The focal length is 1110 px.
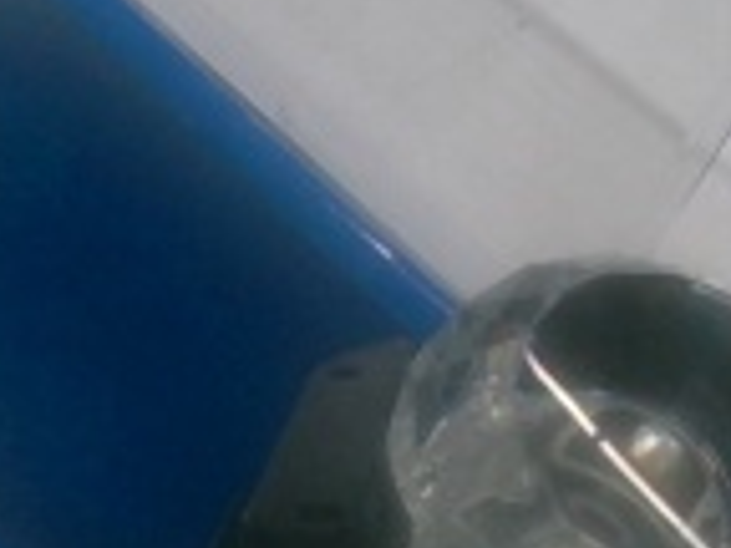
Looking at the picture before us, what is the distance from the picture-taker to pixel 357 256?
18.2 centimetres

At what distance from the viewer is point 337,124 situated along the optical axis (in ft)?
0.72

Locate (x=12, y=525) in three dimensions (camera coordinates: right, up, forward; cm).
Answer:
(-4.7, -3.4, 15.3)

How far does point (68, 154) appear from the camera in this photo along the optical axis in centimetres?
19.3

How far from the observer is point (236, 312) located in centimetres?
17.6

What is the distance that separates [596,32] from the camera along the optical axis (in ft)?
0.79

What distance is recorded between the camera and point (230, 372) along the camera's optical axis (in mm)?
169

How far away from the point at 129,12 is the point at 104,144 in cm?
2.9

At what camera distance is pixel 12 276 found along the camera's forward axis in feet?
0.58

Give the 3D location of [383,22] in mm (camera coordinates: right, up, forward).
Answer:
(5, 51, 238)

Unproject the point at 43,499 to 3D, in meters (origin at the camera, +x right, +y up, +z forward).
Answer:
(-0.044, -0.031, 0.156)

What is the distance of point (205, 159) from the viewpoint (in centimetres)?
19.3

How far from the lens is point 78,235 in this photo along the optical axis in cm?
18.3
